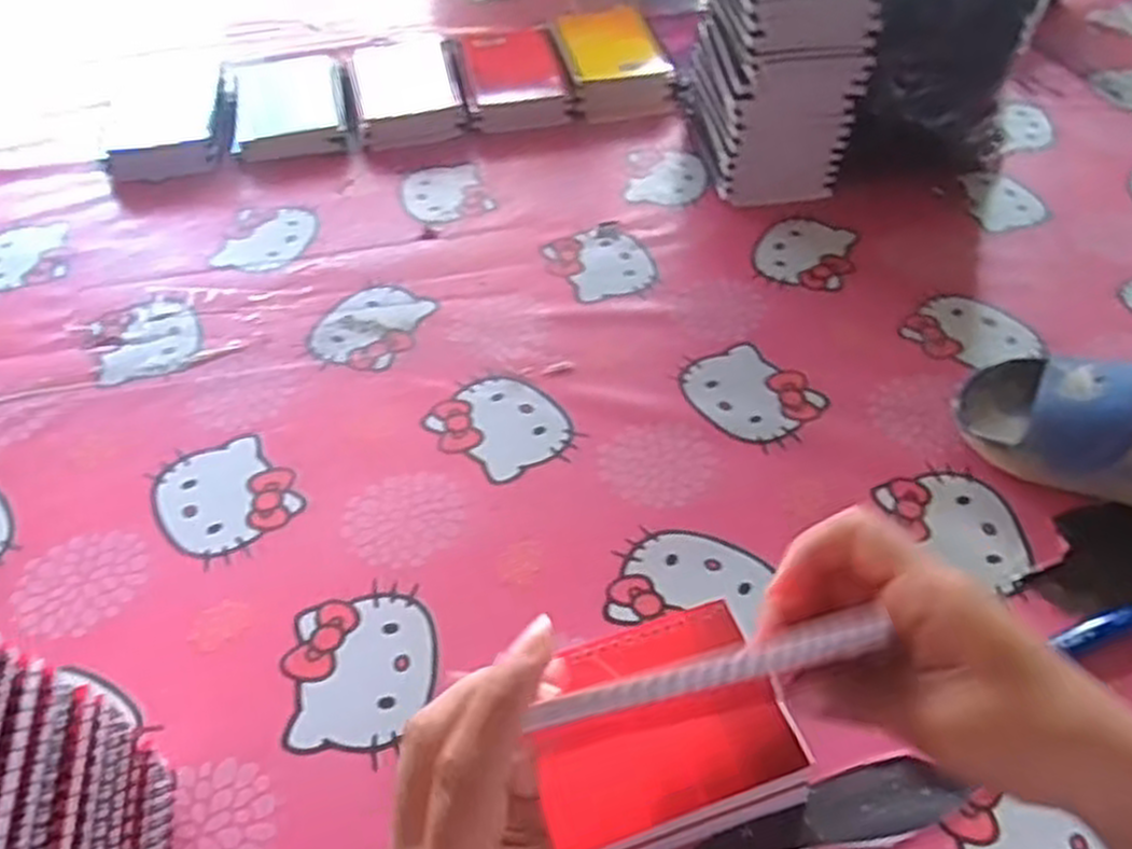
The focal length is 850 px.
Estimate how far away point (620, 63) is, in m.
0.782
